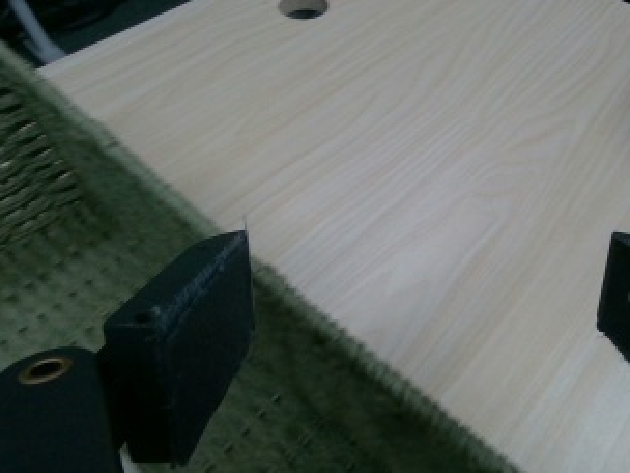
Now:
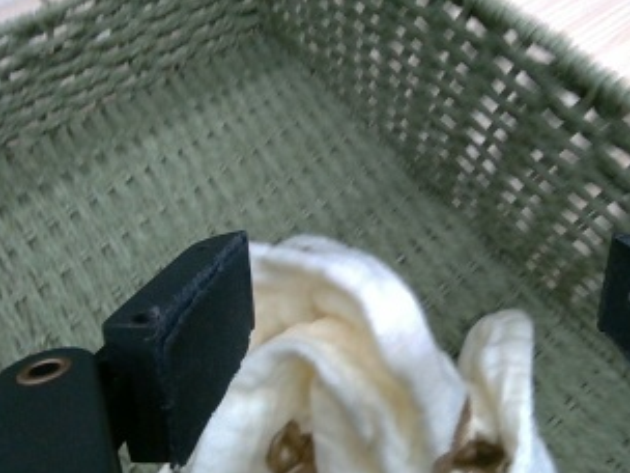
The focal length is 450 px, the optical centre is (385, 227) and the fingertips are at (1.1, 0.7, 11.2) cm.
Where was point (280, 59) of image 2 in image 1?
[108, 228]
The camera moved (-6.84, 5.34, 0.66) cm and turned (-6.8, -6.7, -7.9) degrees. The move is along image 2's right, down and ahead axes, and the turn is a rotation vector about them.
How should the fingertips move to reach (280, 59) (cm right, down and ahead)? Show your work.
Match in image 1: (108, 228)
Lens distortion: small
Without the rotation = (108, 228) rotated by (6.8, 6.7, 7.9) degrees = (179, 143)
Parallax in x = 179 - 280 = -101 px
Pixels from centre = 179 - 385 = -206 px
Depth = (focal length * move right - pixels from centre * move ahead) / parallax = (450 * (-6.84) - (-206) * 0.66) / (-101) = (-3078 - (-135.96)) / (-101) = -2942.04 / (-101) = 29.1 cm
Right of the camera = (x - centre x) * depth / focal length = (280 - 385) * 29.1 / 450 = -6.8 cm
Down from the camera = (y - centre y) * depth / focal length = (59 - 227) * 29.1 / 450 = -10.9 cm
From the fingertips = (right, down, depth) - fingertips = (-6.8, -10.9, 29.1) - (1.1, 0.7, 11.2) = (-7.9, -11.6, 17.9) cm
Between the fingers? no
